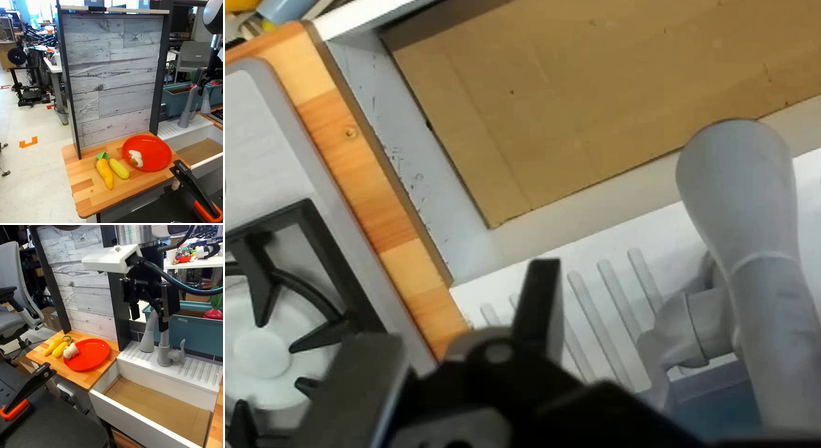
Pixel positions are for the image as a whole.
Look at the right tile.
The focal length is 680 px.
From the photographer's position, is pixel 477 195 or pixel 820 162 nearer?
pixel 820 162

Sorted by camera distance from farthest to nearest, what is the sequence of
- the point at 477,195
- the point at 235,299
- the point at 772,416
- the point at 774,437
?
the point at 477,195 > the point at 235,299 > the point at 772,416 > the point at 774,437

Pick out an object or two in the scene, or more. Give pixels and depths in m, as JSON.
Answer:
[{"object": "faucet", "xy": [743, 194], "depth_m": 0.168}]

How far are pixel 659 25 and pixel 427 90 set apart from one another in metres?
0.155

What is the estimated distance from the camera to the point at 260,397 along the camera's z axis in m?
0.441

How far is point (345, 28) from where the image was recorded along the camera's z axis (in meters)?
0.374

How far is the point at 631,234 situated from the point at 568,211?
7.5cm

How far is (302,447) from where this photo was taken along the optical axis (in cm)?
9.8

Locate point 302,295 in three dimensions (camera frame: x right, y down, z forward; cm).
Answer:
(-11.9, 3.9, 40.3)

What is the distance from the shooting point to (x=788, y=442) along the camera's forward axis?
0.091 m

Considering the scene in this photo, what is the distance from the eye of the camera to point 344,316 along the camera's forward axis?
1.318ft

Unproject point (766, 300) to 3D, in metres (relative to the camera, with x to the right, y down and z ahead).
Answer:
(0.055, 0.017, 0.148)

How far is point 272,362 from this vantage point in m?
0.430

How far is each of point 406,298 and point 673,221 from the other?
0.535 feet

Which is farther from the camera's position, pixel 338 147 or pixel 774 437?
pixel 338 147

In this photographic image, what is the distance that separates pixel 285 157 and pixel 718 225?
0.277 meters

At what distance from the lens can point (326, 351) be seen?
41.8 cm

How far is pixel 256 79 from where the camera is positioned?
0.370 m
